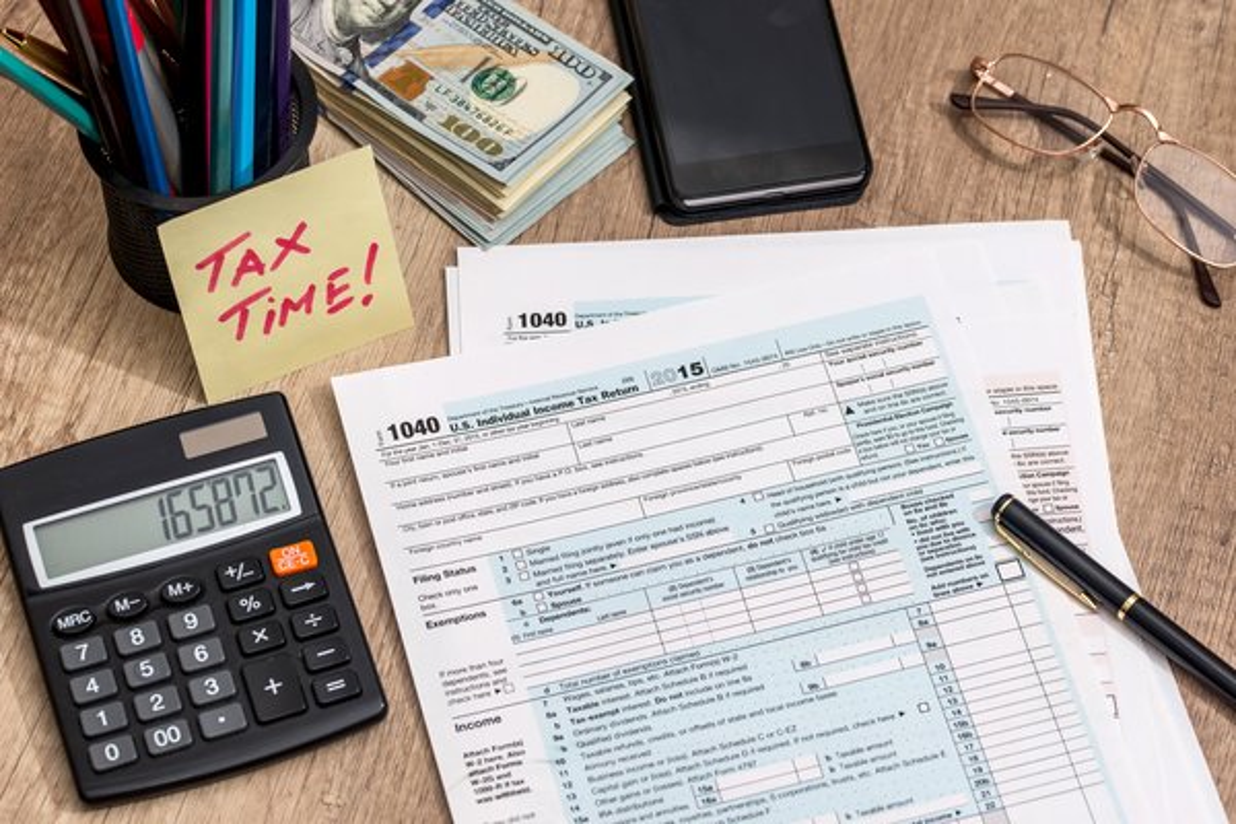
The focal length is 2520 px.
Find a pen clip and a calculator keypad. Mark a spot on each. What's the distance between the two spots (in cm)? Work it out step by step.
Pen clip: at (1043, 563), depth ≈ 85.1 cm
Calculator keypad: at (204, 658), depth ≈ 80.0 cm
Offset across the image ≈ 27.6 cm
Depth offset = 85.1 - 80.0 = 5.1 cm
Distance = √(offset across the image² + depth offset²) = √(27.6² + 5.1²) = 28.1 cm
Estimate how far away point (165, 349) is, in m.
0.86
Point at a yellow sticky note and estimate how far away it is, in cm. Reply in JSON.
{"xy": [287, 275], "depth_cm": 84.0}
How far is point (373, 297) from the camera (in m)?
0.86
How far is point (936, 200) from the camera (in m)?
0.93
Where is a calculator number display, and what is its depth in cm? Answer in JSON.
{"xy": [161, 520], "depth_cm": 82.3}
